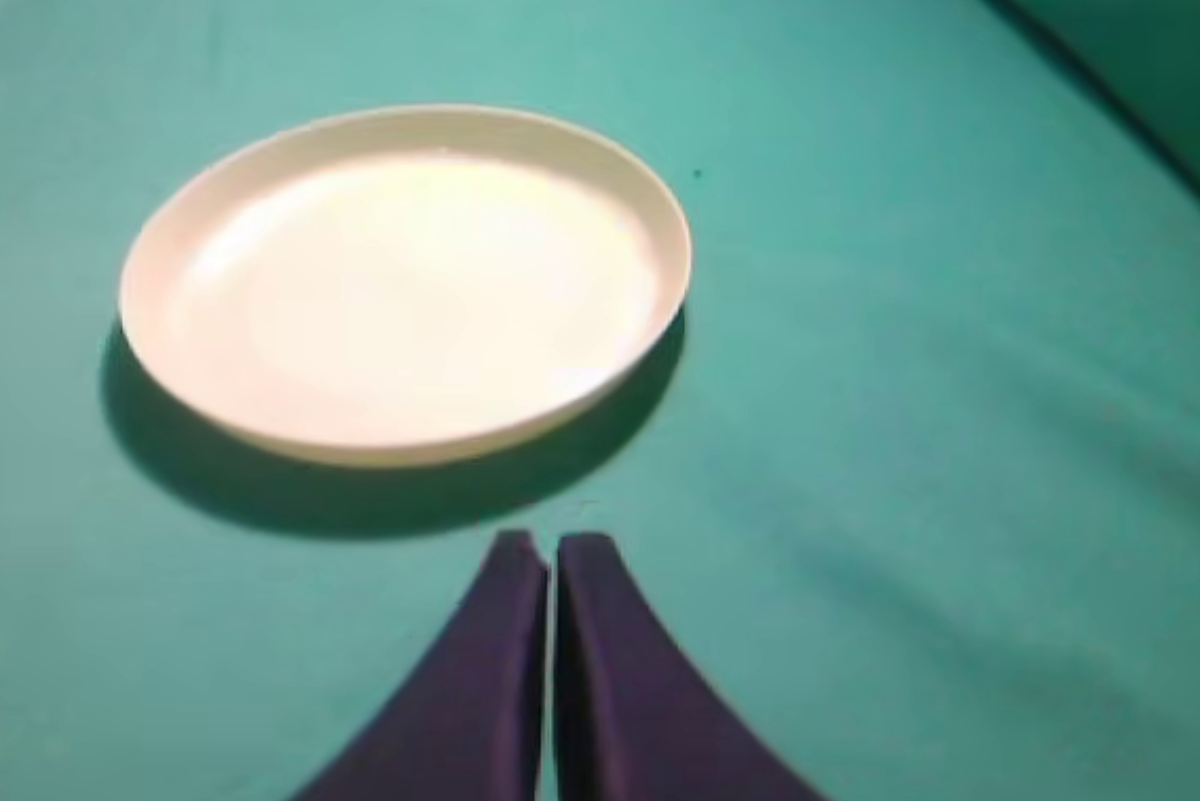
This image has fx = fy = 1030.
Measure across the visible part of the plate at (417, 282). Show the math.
Actual size ≈ 16.8 cm
Opposite edges: (121, 286), (685, 286)
Size in the image = 685 − 121 = 564 px
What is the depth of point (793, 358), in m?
0.325
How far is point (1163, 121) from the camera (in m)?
0.394
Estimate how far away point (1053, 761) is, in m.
0.231
